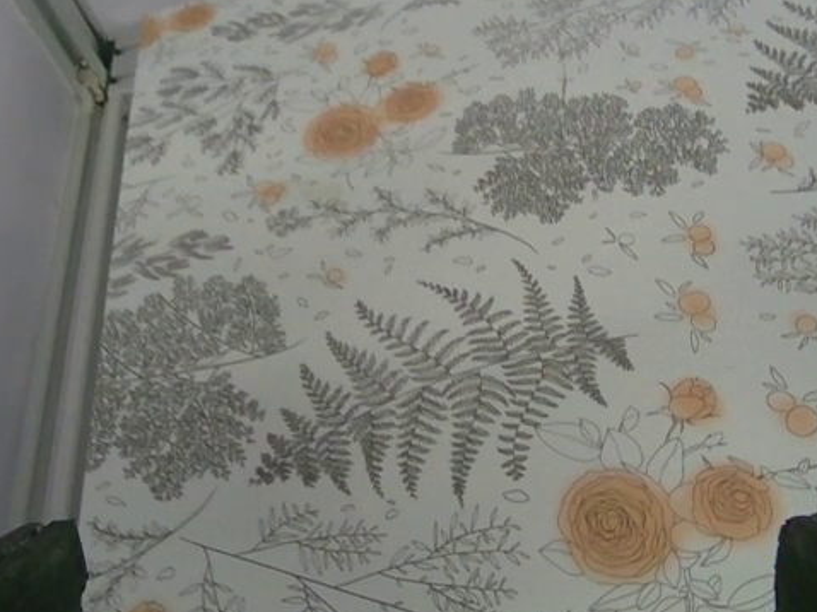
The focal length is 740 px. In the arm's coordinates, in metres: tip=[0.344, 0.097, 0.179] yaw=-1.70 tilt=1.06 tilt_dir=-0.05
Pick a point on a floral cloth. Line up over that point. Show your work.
Floral cloth: at (623, 260)
Going straight down, the gripper lands: below the image
Error right in the image ≈ 0.065 m
Error up in the image ≈ 0.171 m
Image right, in the arm's axes = (cos(yaw), sin(yaw)) = (cos(-1.70), sin(-1.70)) = (-0.129, -0.992)
Image up, in the arm's axes = (-sin(yaw), cos(yaw)) = (0.992, -0.129)
Move = error right · image right + error up · image up = 0.065 · (-0.129, -0.992) + 0.171 · (0.992, -0.129) = (0.161, -0.087) m
Goal = tip + move = (0.344, 0.097) + (0.161, -0.087) = (0.505, 0.010) m
Length of the move = √(0.161² + (-0.087)²) = 0.183 m
Lined up to begin with (within 0.02 m)? 0.183 ≥ 0.02, so no
